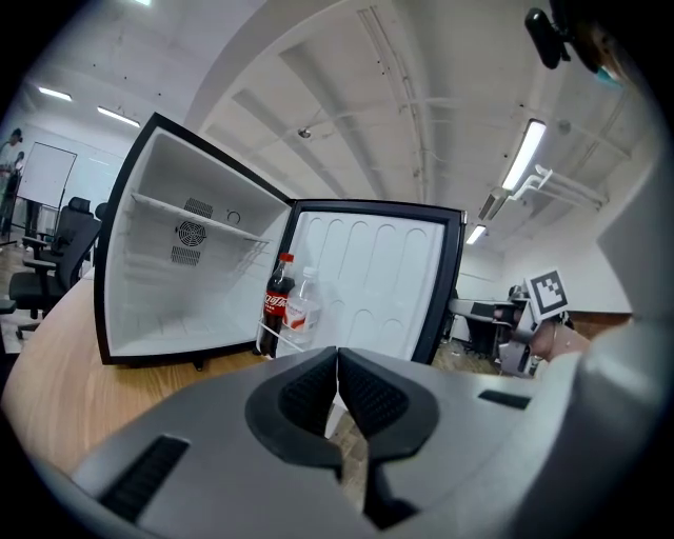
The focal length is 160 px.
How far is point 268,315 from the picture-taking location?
1.063ft

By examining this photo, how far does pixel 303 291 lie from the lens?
1.064 ft

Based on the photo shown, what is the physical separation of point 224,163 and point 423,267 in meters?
0.44

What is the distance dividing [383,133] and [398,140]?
0.30 m

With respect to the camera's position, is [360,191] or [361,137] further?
[360,191]

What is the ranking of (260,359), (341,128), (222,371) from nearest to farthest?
(222,371) < (260,359) < (341,128)

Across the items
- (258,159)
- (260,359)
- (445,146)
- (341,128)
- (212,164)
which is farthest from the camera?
(258,159)

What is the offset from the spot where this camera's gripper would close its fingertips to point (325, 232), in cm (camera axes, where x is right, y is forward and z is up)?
(-3.3, 25.4, 14.1)

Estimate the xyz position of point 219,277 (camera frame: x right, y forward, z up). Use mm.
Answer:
(-410, 487, -28)

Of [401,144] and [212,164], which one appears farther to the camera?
[401,144]

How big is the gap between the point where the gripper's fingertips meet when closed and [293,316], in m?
0.22

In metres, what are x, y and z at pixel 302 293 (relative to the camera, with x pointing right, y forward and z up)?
(-0.070, 0.323, -0.049)

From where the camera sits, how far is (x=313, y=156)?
11.205 feet

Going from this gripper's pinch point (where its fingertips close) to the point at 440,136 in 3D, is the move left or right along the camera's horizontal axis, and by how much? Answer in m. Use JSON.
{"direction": "right", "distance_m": 1.618}

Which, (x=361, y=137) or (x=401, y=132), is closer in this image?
(x=401, y=132)

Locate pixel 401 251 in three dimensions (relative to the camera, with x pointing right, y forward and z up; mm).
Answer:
(123, 286, 35)

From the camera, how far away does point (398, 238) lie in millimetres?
291

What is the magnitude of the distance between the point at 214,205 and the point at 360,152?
3476 mm

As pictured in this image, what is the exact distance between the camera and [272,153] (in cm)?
346.0

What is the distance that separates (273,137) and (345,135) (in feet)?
5.73

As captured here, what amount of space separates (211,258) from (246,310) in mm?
213

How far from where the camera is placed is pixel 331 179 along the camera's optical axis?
4.28m

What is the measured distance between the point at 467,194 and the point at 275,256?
13.979 ft

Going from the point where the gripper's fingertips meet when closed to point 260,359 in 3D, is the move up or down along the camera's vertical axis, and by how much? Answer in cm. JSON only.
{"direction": "down", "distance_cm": 21.7}

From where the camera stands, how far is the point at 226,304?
509mm

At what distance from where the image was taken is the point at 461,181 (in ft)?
8.32

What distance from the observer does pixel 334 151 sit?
3.06m
